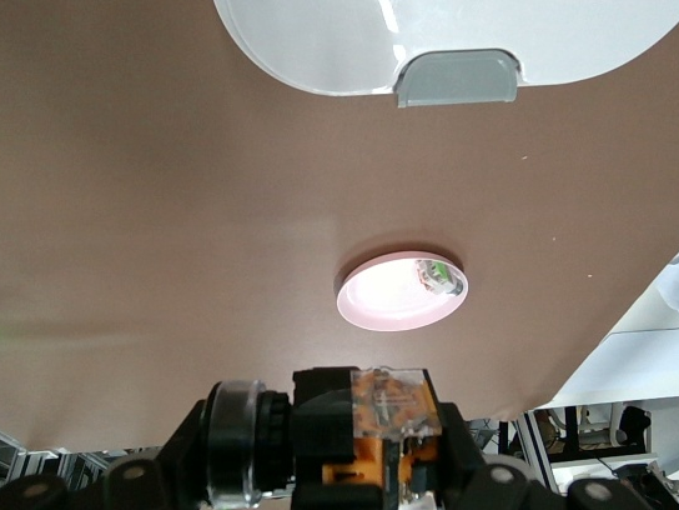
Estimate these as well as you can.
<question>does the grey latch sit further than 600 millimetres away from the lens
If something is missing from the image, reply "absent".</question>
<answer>no</answer>
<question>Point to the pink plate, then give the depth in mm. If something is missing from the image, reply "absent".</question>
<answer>378,300, 691 millimetres</answer>
